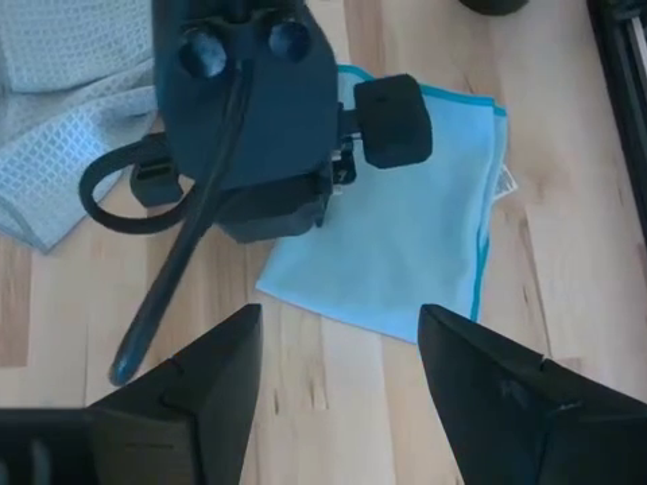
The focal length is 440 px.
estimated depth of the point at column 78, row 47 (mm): 340
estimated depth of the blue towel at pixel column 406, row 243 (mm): 345
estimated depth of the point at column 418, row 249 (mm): 343
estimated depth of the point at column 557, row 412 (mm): 60
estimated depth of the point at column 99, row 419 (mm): 35
